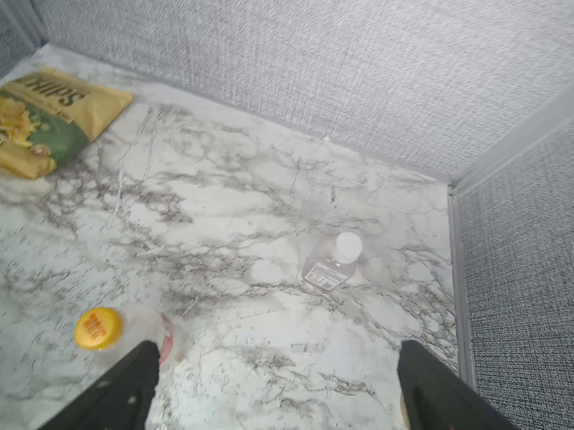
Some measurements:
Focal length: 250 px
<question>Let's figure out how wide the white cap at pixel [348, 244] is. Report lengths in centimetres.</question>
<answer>3.9</answer>
